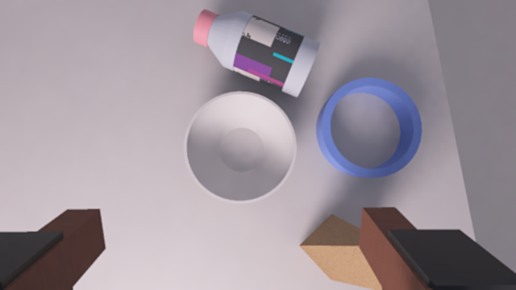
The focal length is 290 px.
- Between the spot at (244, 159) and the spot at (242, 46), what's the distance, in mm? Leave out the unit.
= 103
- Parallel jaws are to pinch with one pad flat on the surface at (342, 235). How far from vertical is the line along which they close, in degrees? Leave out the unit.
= 90
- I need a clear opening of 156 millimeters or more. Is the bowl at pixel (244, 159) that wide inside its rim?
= No.
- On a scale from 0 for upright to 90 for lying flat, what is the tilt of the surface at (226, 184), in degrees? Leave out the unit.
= 41
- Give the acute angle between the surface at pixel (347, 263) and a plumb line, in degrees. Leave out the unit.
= 19
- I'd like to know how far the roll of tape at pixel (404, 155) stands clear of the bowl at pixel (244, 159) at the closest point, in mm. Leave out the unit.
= 29
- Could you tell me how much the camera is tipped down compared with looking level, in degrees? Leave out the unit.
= 85
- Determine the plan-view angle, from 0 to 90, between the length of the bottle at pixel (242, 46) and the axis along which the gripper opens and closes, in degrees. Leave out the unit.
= 23
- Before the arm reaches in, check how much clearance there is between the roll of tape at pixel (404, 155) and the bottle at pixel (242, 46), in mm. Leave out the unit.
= 27
